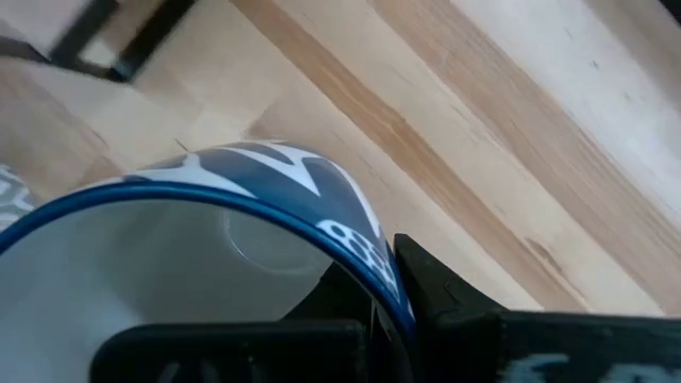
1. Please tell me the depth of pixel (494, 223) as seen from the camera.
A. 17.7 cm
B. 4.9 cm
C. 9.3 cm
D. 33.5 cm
A
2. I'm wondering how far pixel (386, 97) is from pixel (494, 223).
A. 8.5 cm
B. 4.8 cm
A
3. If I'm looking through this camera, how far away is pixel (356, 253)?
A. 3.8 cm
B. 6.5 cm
B
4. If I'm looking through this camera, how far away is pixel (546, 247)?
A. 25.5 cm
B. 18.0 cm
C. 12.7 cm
B
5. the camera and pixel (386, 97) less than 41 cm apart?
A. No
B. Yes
B
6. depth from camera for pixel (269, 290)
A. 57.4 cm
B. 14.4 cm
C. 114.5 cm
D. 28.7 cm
B
